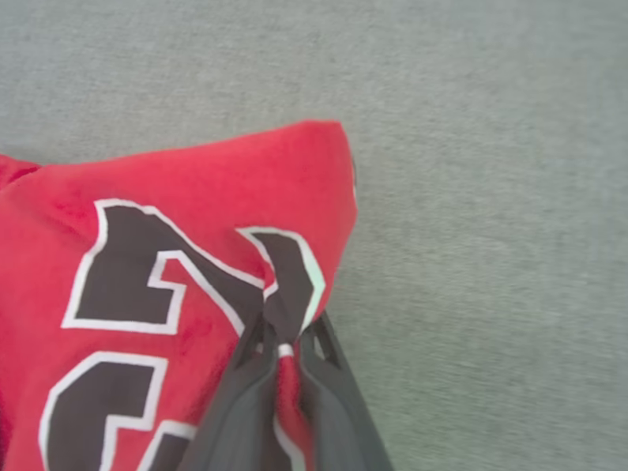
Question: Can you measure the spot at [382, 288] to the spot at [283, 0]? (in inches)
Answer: Around 6.7 in, point to point.

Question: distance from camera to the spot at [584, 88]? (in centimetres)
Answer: I'd estimate 19.7 cm.

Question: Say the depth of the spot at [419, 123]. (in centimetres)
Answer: 19.0 cm, roughly.

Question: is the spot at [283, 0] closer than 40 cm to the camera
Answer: yes

